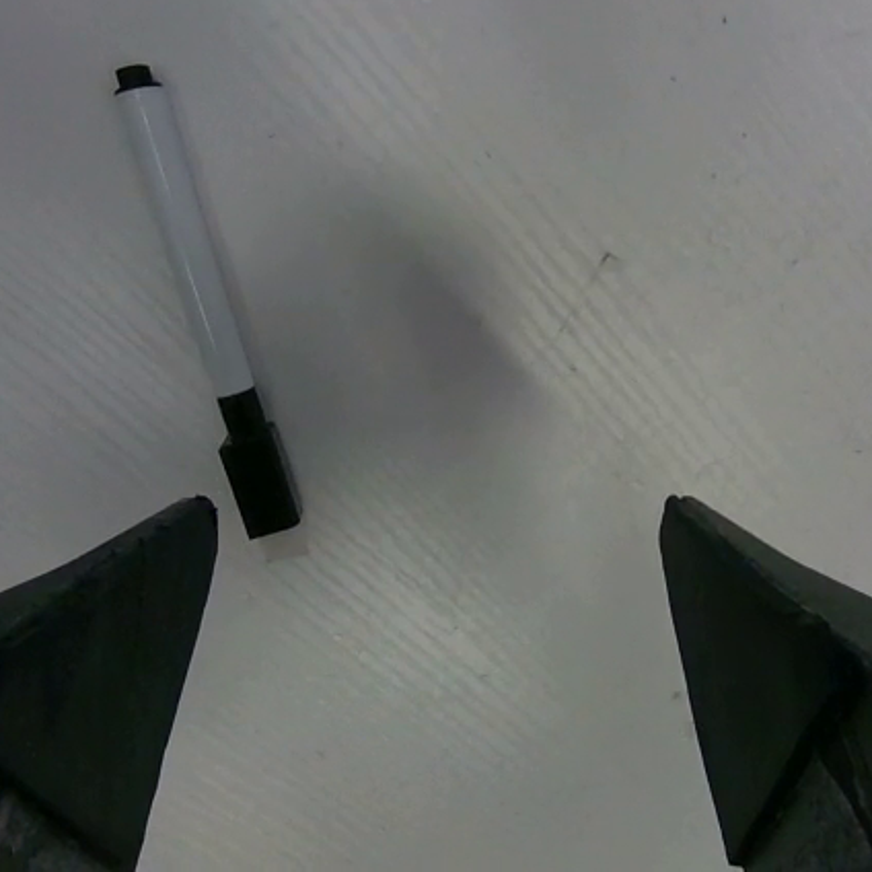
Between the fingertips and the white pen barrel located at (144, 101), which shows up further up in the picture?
The white pen barrel located at (144, 101).
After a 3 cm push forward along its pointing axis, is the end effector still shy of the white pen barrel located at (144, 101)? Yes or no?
Yes.
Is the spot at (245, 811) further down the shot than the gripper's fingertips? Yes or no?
Yes.
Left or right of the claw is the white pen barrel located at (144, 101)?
Left.
